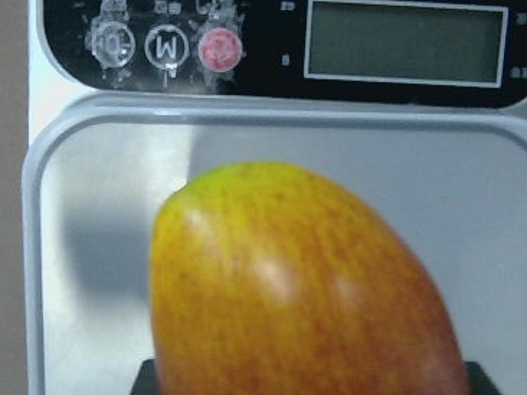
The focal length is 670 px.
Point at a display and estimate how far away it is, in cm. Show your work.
Location: (401, 41)
Edges: (307, 37), (504, 48)
Size in pixels = √((504 - 307)² + (48 - 37)²) = 197 px
True size ≈ 5.3 cm
Depth = focal length × true size / size in pixels = 670 × 5.3 / 197 = 18.0 cm
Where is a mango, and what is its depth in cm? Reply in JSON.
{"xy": [305, 336], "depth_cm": 11.6}
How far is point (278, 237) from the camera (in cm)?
12.2
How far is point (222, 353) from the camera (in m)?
0.12
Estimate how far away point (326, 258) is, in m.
0.12
